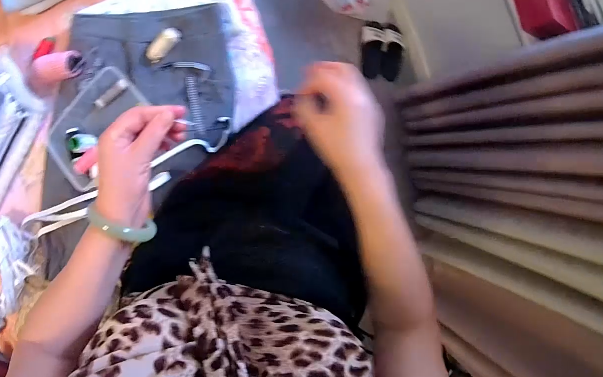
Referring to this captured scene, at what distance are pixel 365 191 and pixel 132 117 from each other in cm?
25.2

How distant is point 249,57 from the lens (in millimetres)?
479

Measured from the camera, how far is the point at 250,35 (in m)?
0.49

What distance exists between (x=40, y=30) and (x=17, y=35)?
0.07 m

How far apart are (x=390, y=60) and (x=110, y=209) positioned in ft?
3.80

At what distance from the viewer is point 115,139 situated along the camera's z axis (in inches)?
9.51

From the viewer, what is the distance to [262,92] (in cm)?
51.2

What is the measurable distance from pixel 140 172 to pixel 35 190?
0.35 m

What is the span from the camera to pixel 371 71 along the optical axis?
114.6 cm

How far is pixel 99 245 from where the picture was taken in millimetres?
240

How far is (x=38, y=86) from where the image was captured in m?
0.36

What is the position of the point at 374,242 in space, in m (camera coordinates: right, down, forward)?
(0.084, 0.060, 0.338)

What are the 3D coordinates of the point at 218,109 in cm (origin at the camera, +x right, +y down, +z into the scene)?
(-12.6, -12.3, 45.1)

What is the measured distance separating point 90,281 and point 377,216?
0.31m

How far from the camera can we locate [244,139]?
46.0cm

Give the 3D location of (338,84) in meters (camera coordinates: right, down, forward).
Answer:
(0.045, -0.113, 0.325)

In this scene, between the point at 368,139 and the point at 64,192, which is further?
the point at 64,192

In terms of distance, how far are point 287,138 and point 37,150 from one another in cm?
43.9

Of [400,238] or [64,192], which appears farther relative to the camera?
[64,192]

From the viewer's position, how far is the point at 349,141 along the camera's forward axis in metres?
0.33

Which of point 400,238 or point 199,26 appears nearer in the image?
point 400,238
